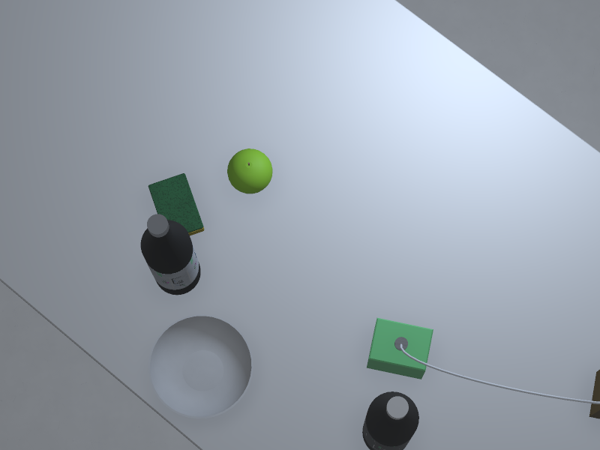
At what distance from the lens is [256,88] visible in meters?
2.32

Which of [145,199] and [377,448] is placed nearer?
[377,448]

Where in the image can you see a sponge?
(177, 202)

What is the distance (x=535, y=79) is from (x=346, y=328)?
1155 mm

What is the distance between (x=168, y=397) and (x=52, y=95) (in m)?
0.56

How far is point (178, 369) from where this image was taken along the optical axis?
2186 mm

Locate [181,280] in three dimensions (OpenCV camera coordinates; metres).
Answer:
(-0.185, 0.088, 2.138)

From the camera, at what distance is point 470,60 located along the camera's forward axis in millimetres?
2325

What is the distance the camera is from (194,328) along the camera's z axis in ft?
7.17

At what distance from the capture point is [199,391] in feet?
7.14

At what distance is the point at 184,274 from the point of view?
2.11 m

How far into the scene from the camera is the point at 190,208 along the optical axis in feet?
7.33

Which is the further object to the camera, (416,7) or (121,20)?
(416,7)

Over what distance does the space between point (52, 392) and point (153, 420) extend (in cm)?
22.8

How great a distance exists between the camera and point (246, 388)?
213.1 cm

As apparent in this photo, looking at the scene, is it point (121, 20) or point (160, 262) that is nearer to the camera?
point (160, 262)

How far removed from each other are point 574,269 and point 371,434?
0.48m

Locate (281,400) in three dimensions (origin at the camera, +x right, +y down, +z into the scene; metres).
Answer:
(-0.029, 0.281, 2.176)
